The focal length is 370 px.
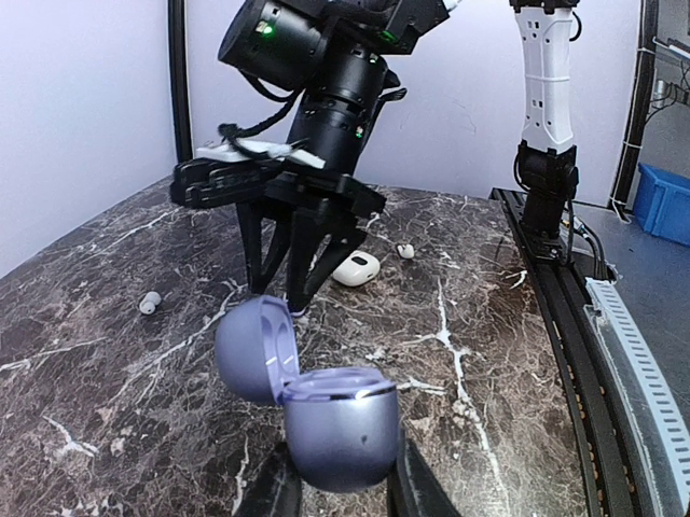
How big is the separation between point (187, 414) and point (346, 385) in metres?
0.223

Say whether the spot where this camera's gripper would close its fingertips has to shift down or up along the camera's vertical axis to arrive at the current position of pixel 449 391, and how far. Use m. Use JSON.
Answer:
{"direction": "down", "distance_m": 0.050}

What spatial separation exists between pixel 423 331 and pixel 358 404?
279mm

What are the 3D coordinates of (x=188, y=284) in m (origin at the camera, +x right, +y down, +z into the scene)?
(-0.168, 0.028, 0.396)

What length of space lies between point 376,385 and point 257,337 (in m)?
0.028

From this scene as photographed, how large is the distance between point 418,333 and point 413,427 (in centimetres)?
10.7

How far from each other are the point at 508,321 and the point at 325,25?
317 millimetres

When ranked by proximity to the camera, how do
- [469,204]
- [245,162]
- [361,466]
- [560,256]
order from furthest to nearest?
1. [469,204]
2. [560,256]
3. [245,162]
4. [361,466]

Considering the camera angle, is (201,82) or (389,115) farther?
(201,82)

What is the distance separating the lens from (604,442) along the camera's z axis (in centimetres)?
21.0

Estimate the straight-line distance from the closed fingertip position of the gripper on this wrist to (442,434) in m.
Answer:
0.177

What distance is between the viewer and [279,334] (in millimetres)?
89

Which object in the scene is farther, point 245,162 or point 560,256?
point 560,256

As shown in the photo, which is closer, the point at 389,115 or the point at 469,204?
the point at 469,204

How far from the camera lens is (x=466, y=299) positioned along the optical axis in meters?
0.381

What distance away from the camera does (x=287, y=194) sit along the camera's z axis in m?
0.240

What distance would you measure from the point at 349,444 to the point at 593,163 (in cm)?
81.7

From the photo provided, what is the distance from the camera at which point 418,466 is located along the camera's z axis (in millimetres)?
74

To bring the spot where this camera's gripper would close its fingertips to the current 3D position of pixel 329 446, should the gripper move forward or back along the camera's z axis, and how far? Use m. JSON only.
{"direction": "back", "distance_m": 0.022}

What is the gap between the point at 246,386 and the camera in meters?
0.078

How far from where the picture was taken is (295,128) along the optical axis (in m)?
0.252

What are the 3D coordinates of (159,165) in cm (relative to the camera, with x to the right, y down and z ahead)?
(-41.4, -22.1, 77.7)

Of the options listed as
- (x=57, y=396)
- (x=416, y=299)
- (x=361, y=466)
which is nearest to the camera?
(x=361, y=466)

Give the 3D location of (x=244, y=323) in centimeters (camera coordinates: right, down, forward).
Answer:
(-2.1, 1.4, 8.1)

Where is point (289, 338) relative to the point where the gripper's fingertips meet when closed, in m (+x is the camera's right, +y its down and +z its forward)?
(-0.015, -0.034, 0.002)

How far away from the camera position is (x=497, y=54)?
0.592 m

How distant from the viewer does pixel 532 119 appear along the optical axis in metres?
0.413
